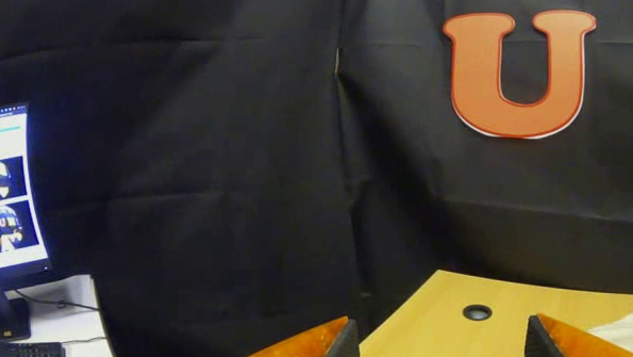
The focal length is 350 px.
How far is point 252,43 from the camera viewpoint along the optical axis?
0.694 meters

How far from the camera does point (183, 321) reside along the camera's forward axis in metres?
0.713

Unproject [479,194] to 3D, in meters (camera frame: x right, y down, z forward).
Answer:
(0.321, 0.037, 0.619)

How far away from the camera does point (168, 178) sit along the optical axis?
672 mm

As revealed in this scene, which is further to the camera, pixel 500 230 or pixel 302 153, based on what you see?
pixel 302 153

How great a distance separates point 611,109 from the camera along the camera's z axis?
408 millimetres

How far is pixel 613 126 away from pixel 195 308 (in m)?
0.965

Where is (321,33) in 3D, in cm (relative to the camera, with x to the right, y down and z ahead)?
(-1.3, -38.3, 74.9)

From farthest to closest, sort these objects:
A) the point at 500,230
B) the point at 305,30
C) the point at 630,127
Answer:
the point at 305,30 > the point at 500,230 > the point at 630,127

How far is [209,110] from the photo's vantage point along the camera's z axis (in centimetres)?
68.5

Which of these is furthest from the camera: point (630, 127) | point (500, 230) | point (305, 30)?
point (305, 30)

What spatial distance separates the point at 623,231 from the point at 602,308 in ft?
0.545

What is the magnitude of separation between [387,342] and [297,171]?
18.02 inches

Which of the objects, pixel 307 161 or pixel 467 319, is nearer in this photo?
pixel 467 319

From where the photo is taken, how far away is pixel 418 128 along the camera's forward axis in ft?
2.262

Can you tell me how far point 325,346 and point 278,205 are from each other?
648 mm

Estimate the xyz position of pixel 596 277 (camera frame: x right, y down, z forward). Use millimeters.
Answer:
(503, 223, 452)

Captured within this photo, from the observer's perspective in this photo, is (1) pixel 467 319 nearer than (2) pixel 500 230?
Yes

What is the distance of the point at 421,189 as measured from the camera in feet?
2.327

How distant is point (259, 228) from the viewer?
0.754m

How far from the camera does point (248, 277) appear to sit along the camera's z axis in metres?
0.755

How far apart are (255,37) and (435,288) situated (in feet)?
2.272

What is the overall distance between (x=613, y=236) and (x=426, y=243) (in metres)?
0.418
